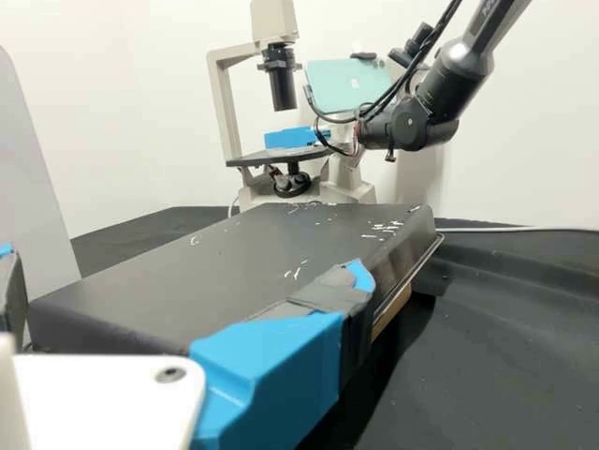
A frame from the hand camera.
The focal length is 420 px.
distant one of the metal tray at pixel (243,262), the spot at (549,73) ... spot at (549,73)
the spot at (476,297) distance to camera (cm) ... 50.4
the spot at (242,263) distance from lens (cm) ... 39.6
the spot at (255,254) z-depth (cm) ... 41.8
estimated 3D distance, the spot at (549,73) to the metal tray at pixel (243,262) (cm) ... 64.5
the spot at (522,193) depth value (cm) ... 79.1
